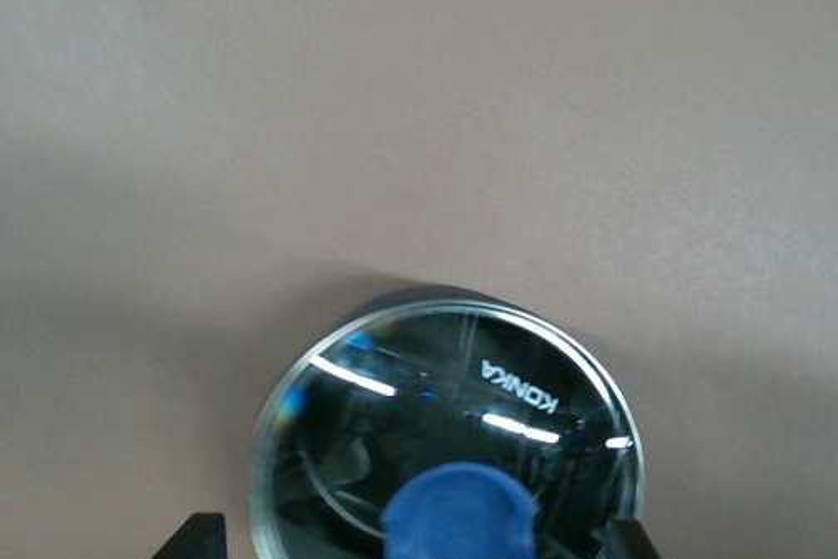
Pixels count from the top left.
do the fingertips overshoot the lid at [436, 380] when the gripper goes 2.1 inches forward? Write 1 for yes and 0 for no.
0
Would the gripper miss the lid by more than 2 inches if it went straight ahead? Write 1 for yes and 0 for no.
0
